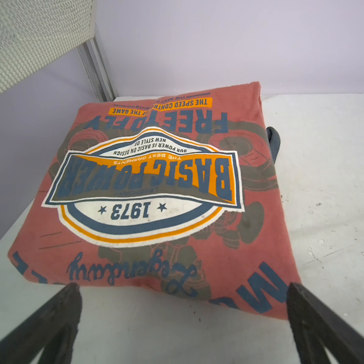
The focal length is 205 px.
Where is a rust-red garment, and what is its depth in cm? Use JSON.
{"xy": [152, 189], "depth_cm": 17.2}
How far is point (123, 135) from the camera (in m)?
0.233
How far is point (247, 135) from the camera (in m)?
0.215
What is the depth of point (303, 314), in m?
0.083
